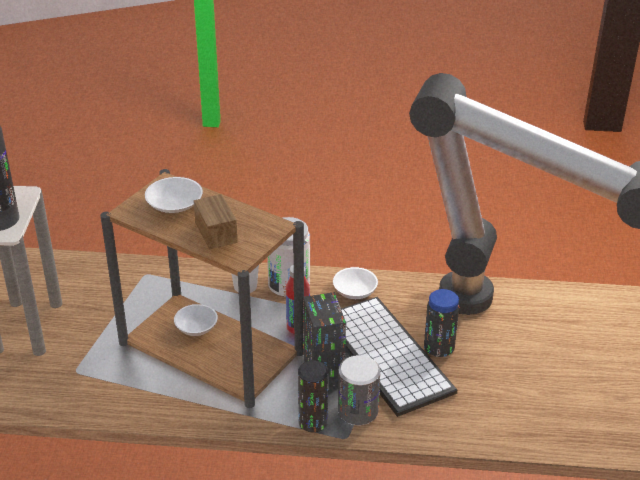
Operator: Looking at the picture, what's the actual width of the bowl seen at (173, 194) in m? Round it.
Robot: 0.1 m.
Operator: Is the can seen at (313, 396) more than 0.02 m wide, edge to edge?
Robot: Yep.
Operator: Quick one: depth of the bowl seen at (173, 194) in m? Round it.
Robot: 2.0 m.
